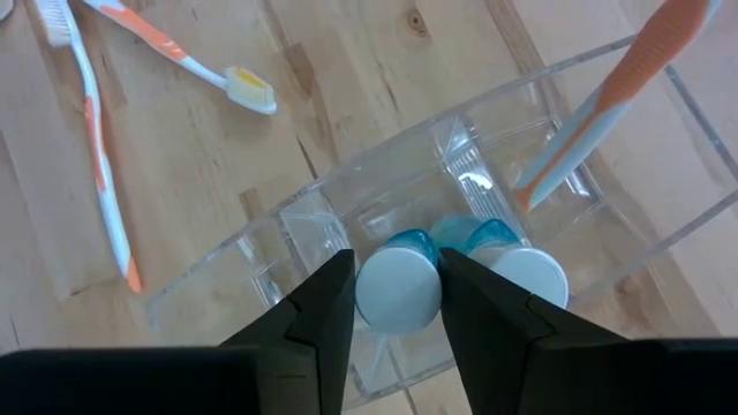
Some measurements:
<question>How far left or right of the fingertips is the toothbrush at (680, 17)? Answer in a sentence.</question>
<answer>For the fingers to line up with the toothbrush at (680, 17), the hand should shift 71 millimetres right.</answer>
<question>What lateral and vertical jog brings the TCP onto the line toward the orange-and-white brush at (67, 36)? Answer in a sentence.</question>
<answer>Centering the claw on the orange-and-white brush at (67, 36) means moving it 191 millimetres left and 72 millimetres up.</answer>
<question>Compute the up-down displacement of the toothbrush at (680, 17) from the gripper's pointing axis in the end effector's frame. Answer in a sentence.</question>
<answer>According to the wrist camera, the toothbrush at (680, 17) sits relative to the claw's center line at 67 millimetres up.</answer>
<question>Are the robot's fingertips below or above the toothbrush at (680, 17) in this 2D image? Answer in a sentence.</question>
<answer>The robot's fingertips appear below the toothbrush at (680, 17) in the 2D image.</answer>
